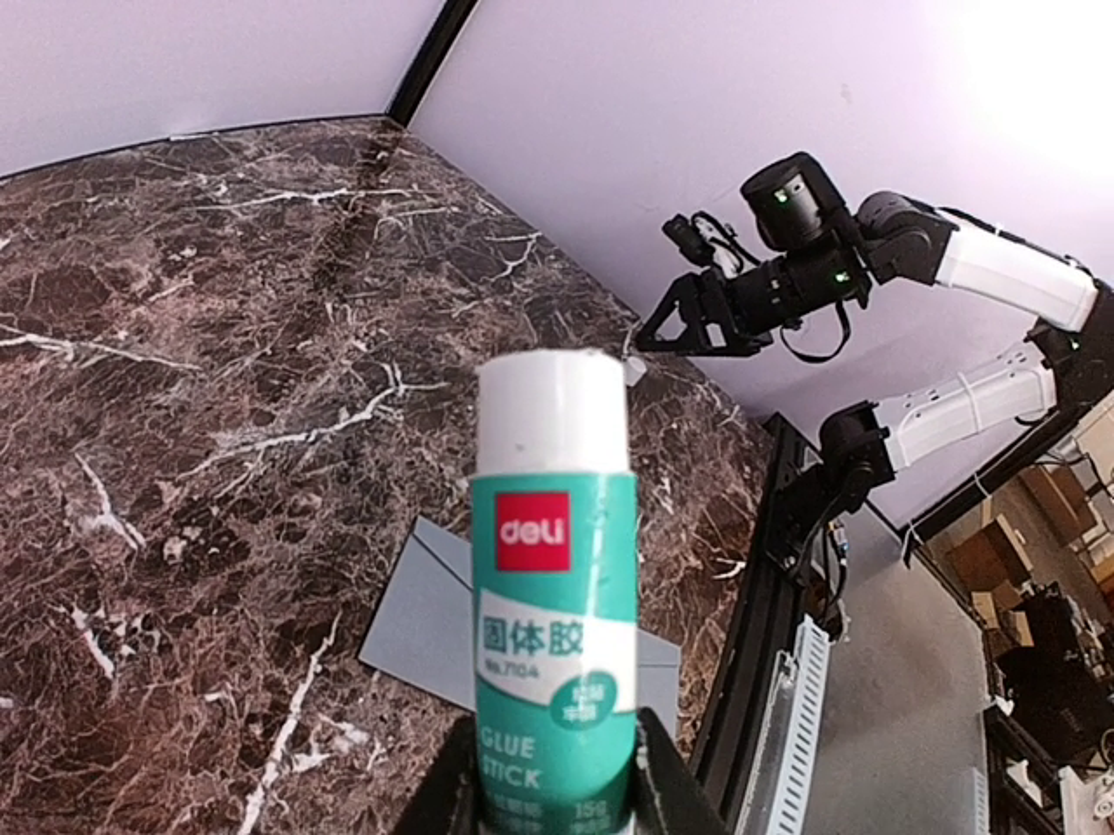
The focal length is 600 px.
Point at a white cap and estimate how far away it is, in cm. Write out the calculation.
Location: (550, 404)
Endpoints: (480, 413), (626, 410)
Size in pixels = sqrt((626 - 480)^2 + (413 - 410)^2) = 146 px
Physical size: about 2.0 cm
Distance = focal length * physical size / size in pixels = 600 * 2.0 / 146 = 8.2 cm
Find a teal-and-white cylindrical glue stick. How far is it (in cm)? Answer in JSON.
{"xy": [554, 496], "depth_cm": 7.4}
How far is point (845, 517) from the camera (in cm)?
71.7
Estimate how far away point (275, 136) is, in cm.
58.1
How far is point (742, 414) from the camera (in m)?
0.738
